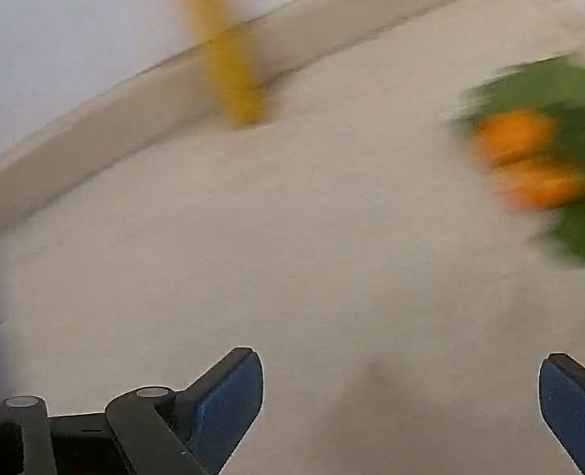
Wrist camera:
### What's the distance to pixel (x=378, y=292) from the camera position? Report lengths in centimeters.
about 27.1 cm

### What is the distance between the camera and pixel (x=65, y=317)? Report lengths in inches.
about 12.4 in

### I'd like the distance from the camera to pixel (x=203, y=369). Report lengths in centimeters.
about 26.9 cm

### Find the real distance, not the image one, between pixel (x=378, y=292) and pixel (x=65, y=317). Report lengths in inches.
about 6.8 in

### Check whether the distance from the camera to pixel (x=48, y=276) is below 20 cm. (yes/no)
no

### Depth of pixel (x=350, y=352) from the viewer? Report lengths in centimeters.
about 25.4 cm

